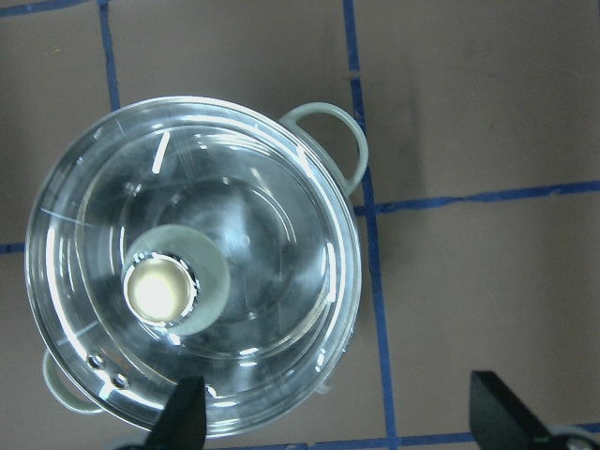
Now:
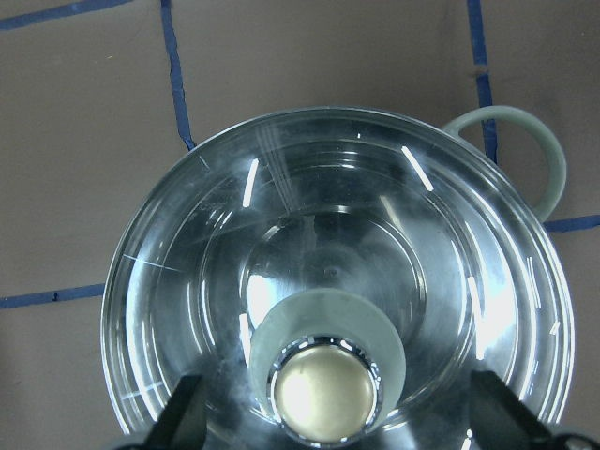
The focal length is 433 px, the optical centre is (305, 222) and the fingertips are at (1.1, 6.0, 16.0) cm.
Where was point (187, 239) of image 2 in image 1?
[104, 197]
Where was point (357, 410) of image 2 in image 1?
[181, 304]
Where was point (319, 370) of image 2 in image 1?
[157, 274]
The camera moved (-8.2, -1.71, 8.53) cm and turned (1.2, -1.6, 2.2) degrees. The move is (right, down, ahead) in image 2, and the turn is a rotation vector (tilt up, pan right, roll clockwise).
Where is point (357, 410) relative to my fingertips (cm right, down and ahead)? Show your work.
Same point in image 1: (181, 304)
Lens distortion: small
Corrected for the turn = (181, 304) rotated by (-1.2, 1.6, -2.2) degrees = (197, 317)
Shift in x = 197 - 357 = -160 px
Pixels from centre = 197 - 305 = -108 px
Depth = (focal length · move right - pixels from centre · move ahead) / shift = (433 · (-8.2) - (-108) · 8.53) / (-160) = (-3550.6 - (-921.24)) / (-160) = -2629.36 / (-160) = 16.4 cm
Right of the camera = (x - centre x) · depth / focal length = (357 - 305) · 16.4 / 433 = 2.0 cm
Down from the camera = (y - centre y) · depth / focal length = (410 - 222) · 16.4 / 433 = 7.1 cm
From the fingertips = (right, down, depth) - fingertips = (2.0, 7.1, 16.4) - (1.1, 6.0, 16.0) = (0.9, 1.1, 0.4) cm
If I closed now, would that point be between the fingertips? maybe
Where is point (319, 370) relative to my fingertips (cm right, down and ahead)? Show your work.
Same point in image 1: (157, 274)
Lens distortion: small
Corrected for the turn = (157, 274) rotated by (-1.2, 1.6, -2.2) degrees = (172, 288)
Shift in x = 172 - 319 = -147 px
Pixels from centre = 172 - 305 = -133 px
Depth = (focal length · move right - pixels from centre · move ahead) / shift = (433 · (-8.2) - (-133) · 8.53) / (-147) = (-3550.6 - (-1134.49)) / (-147) = -2416.11 / (-147) = 16.4 cm
Right of the camera = (x - centre x) · depth / focal length = (319 - 305) · 16.4 / 433 = 0.5 cm
Down from the camera = (y - centre y) · depth / focal length = (370 - 222) · 16.4 / 433 = 5.6 cm
From the fingertips = (right, down, depth) - fingertips = (0.5, 5.6, 16.4) - (1.1, 6.0, 16.0) = (-0.6, -0.4, 0.4) cm
If I closed now, would that point be between the fingertips? maybe
